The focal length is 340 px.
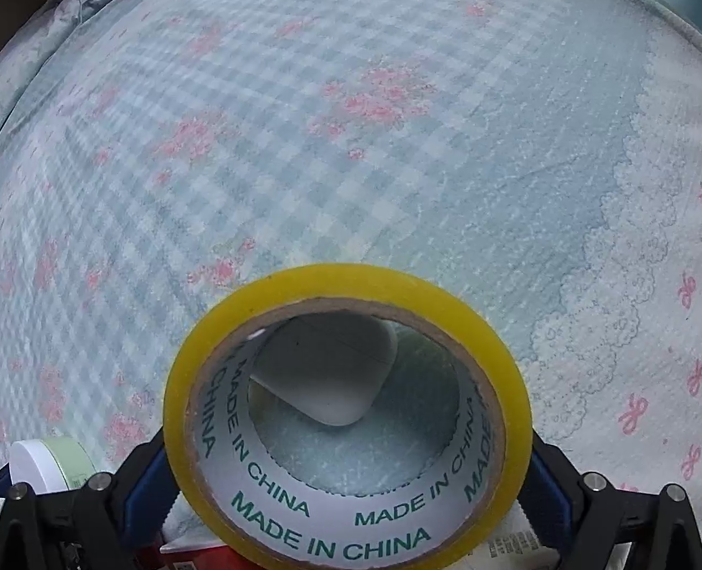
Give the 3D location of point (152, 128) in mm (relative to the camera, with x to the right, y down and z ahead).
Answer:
(-130, -107, 180)

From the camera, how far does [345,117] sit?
0.144m

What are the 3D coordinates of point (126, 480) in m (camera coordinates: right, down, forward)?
(-0.058, 0.049, 0.063)

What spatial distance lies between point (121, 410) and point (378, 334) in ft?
0.471

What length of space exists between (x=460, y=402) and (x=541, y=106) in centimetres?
13.6

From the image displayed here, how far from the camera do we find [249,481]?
0.307ft

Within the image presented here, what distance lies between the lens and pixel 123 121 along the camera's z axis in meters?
0.194

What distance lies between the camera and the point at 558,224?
11.3 cm

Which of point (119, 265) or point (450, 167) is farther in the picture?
point (119, 265)

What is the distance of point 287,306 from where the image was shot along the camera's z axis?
0.072 metres

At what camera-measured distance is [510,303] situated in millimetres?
112

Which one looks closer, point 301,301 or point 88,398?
point 301,301

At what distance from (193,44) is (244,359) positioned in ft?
0.836

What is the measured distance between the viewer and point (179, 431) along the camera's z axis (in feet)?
0.244

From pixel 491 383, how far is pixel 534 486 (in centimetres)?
3.9

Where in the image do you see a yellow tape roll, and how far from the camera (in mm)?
(344, 280), 71 mm

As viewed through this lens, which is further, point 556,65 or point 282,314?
point 556,65

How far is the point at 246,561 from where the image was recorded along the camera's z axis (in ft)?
0.271
